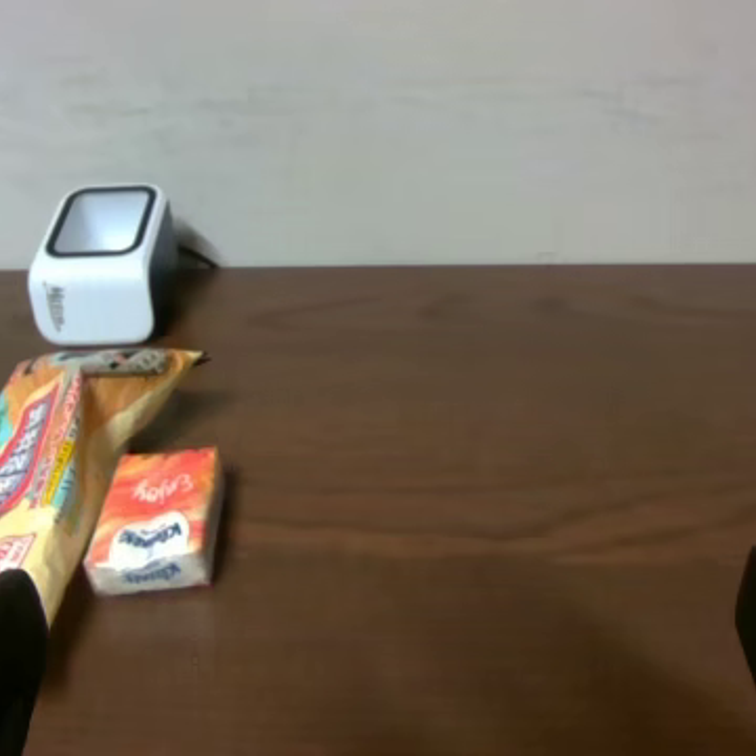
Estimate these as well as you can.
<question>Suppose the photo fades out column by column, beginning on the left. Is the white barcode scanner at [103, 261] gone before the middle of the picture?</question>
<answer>Yes</answer>
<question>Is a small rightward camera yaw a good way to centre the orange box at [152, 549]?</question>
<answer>No</answer>
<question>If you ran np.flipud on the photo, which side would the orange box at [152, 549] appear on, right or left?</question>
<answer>Left</answer>
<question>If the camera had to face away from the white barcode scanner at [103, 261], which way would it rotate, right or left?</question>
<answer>Right</answer>
